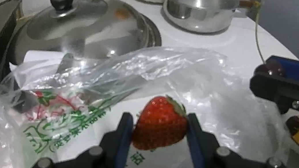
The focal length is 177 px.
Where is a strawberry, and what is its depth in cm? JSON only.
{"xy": [160, 127], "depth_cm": 10.0}
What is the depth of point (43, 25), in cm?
23.8
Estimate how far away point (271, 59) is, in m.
0.126
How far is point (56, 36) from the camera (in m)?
0.228
